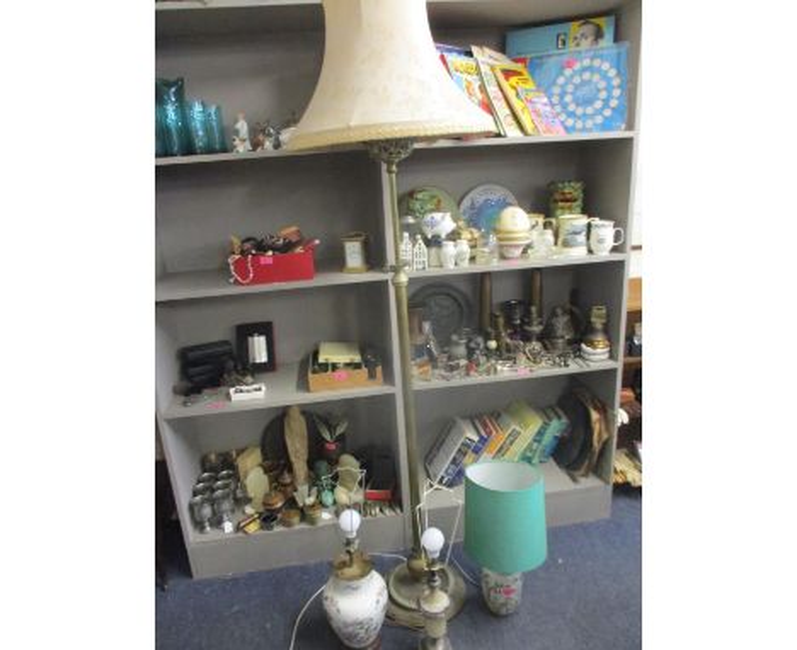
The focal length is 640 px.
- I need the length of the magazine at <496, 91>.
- ~0.9 ft
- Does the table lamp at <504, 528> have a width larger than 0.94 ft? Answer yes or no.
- no
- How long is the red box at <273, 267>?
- ~0.8 ft
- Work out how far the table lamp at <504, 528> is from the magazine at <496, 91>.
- ~4.1 ft
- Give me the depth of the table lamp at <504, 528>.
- ~5.6 ft
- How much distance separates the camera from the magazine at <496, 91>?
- ~6.2 ft
